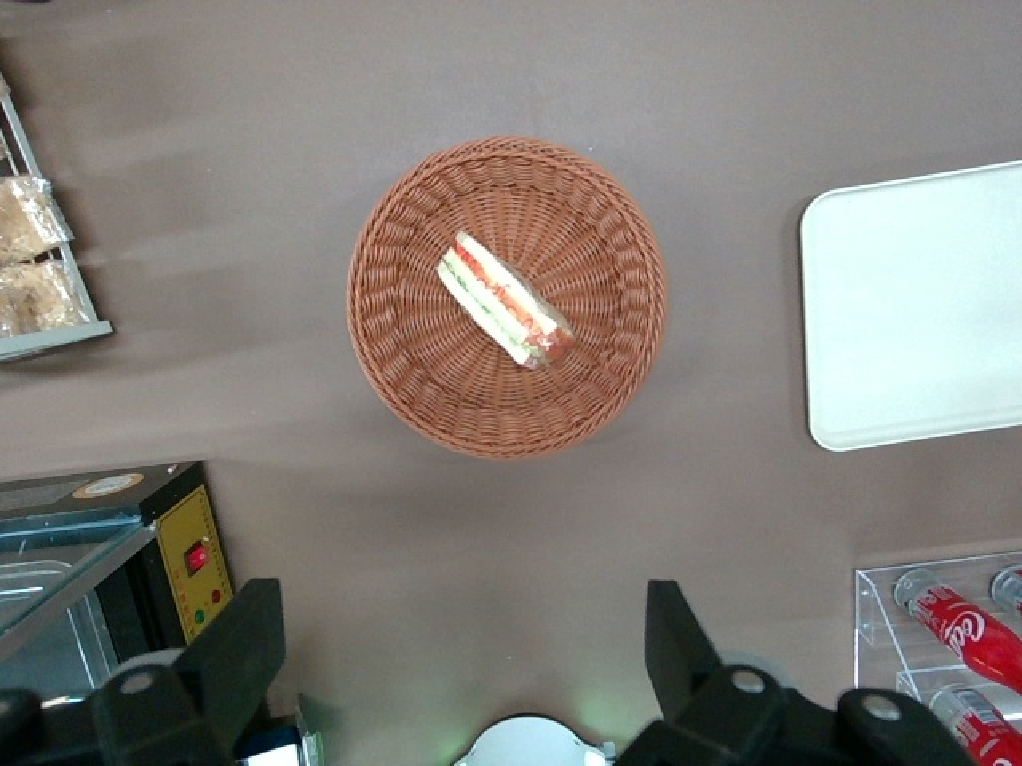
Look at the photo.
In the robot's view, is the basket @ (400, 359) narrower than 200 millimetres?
no
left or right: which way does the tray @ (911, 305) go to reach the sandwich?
left
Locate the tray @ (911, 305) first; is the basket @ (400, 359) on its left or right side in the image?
left
